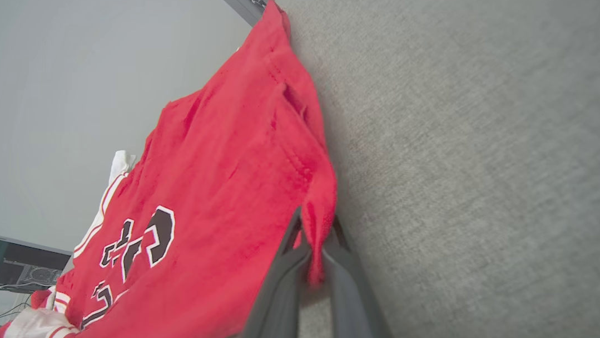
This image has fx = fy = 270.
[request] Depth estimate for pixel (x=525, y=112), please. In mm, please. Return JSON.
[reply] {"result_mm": 75}
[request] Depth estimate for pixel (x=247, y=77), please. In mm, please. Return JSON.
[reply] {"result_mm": 184}
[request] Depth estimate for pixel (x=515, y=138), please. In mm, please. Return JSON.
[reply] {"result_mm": 73}
